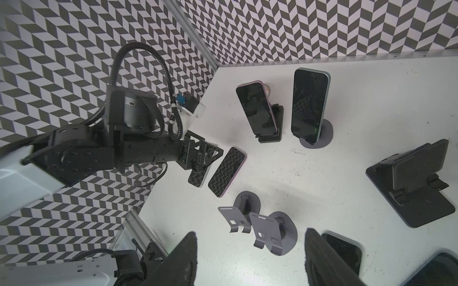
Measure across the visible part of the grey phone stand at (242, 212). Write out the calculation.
Physical span ≈ 9.2 cm
Edge pixels: (227, 221), (260, 204)
Apparent span = √((260 − 227)² + (221 − 204)²) = 37 px
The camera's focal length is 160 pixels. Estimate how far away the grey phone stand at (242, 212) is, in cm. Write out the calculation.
Distance = focal length × physical span ÷ apparent span = 160 × 9.2 ÷ 37 = 39.8 cm
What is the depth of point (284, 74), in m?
0.545
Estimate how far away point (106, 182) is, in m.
0.585
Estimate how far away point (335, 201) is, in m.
0.340
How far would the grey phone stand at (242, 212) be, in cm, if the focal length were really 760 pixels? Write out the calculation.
Distance = focal length × physical span ÷ apparent span = 760 × 9.2 ÷ 37 = 189.0 cm
